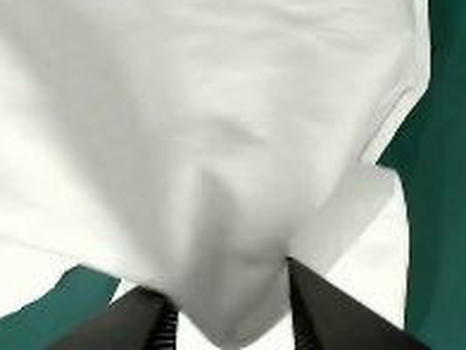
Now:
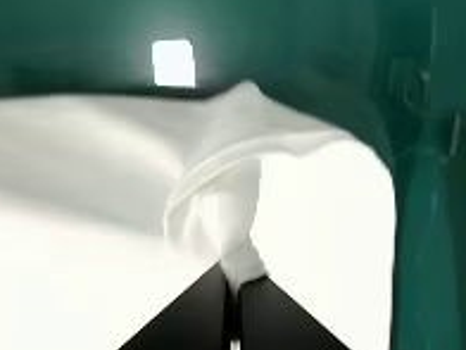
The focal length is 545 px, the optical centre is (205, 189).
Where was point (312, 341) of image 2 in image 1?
on the gripper
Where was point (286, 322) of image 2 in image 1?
on the gripper
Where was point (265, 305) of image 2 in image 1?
on the gripper
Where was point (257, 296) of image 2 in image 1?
on the gripper
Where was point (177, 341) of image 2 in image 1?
on the gripper
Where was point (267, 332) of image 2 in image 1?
on the gripper
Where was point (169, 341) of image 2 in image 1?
on the gripper
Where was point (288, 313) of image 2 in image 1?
on the gripper
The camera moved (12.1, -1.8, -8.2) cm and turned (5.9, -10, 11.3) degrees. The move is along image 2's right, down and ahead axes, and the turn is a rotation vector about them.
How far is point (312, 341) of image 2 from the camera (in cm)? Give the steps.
In image 1: it moves with the camera, so can't triangulate
Depth ≈ 11.2 cm
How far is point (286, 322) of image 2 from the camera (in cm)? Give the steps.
In image 1: it moves with the camera, so can't triangulate
Depth ≈ 12.1 cm
